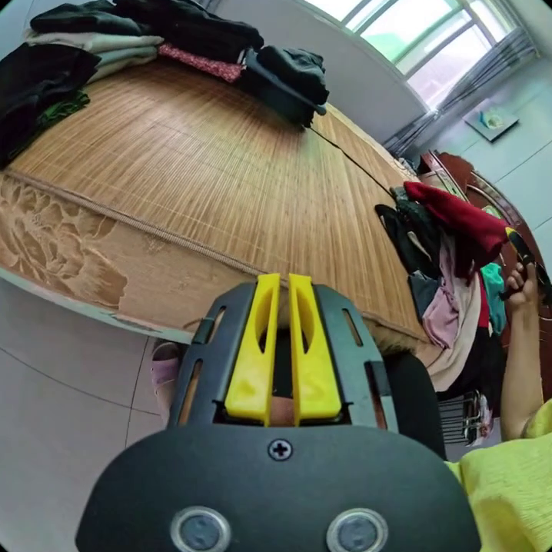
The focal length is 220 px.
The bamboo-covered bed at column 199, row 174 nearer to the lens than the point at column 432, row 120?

Yes

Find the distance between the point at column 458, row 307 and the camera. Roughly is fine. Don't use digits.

Seventy-eight centimetres

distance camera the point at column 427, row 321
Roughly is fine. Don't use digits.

Sixty-eight centimetres

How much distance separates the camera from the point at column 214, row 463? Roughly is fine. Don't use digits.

Four centimetres

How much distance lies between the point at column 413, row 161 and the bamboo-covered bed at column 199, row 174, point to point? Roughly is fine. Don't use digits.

Three hundred forty-one centimetres

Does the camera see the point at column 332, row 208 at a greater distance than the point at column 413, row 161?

No

